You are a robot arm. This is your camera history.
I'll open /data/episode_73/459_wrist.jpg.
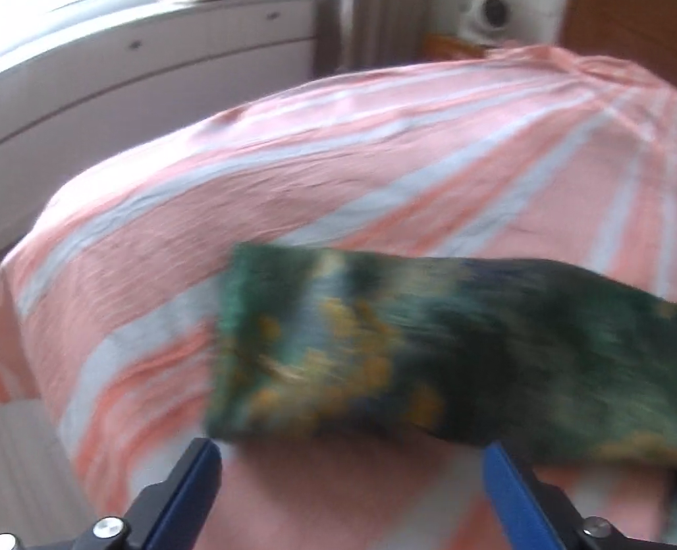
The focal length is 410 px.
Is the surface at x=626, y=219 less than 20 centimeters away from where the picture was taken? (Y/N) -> N
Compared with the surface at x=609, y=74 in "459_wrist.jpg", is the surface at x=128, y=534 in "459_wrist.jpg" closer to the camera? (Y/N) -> Y
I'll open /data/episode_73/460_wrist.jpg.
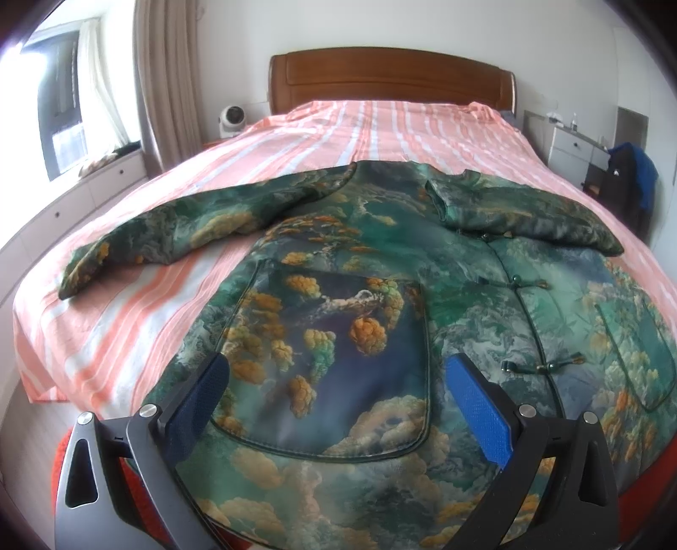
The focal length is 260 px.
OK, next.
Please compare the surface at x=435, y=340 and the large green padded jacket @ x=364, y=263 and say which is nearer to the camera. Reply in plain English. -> From the camera's viewpoint, the closer of the surface at x=435, y=340 and the large green padded jacket @ x=364, y=263 is the surface at x=435, y=340.
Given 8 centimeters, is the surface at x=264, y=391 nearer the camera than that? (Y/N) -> N
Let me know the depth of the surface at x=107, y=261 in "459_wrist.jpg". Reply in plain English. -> Measured from the camera, the surface at x=107, y=261 in "459_wrist.jpg" is 24.5 centimeters away.
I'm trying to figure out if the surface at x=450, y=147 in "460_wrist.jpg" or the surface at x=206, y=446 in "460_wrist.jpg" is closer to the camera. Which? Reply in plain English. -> Looking at the surface at x=450, y=147 in "460_wrist.jpg" and the surface at x=206, y=446 in "460_wrist.jpg", the camera sits closer to the surface at x=206, y=446 in "460_wrist.jpg".
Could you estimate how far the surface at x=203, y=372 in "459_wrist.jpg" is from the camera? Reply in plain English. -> The camera sees the surface at x=203, y=372 in "459_wrist.jpg" at a depth of 20.8 centimeters.
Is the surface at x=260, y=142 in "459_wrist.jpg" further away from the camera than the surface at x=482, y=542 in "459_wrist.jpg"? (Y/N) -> Y
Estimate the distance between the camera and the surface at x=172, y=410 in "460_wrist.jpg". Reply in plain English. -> In camera coordinates, the surface at x=172, y=410 in "460_wrist.jpg" has a depth of 6.3 centimeters.
